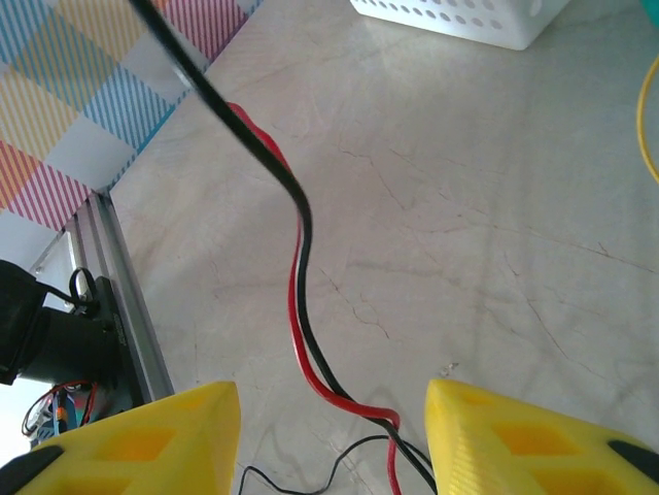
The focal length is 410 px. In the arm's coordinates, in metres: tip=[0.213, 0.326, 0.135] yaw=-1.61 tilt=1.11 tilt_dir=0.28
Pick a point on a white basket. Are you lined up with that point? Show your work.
White basket: pixel (501, 23)
Going straight down, the gripper lands at: (477, 449)
Gap right in the picture ~ 0.071 m
Gap up in the picture ~ 0.227 m
Picture right, in the arm's axes = (cos(yaw), sin(yaw)) = (cos(-1.61), sin(-1.61)) = (-0.039, -0.999)
Picture up, in the arm's axes = (-sin(yaw), cos(yaw)) = (0.999, -0.039)
Move = gap right * picture right + gap up * picture up = 0.071 * (-0.039, -0.999) + 0.227 * (0.999, -0.039) = (0.224, -0.080) m
Target = tip + move = (0.213, 0.326) + (0.224, -0.080) = (0.437, 0.246) m
Length of the move = sqrt(0.224**2 + (-0.080)**2) = 0.238 m
Lined up (within 0.02 m)? 0.238 >= 0.02, so no
